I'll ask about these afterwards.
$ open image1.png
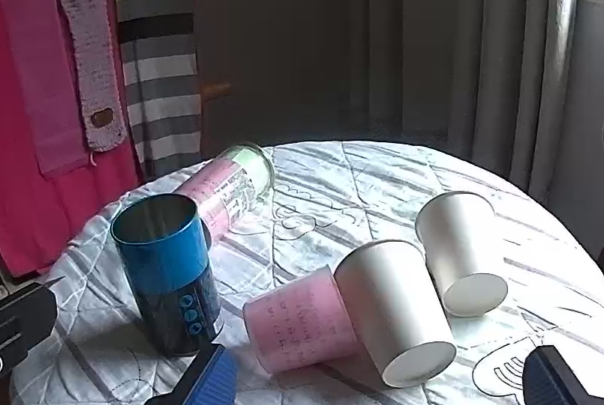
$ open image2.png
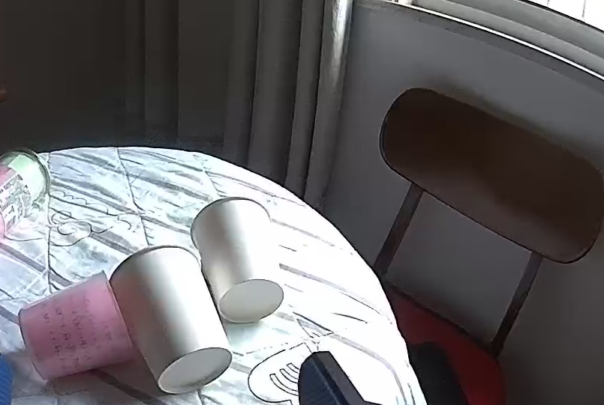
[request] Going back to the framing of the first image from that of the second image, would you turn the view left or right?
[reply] Left.
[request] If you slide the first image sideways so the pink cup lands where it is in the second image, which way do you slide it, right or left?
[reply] Left.
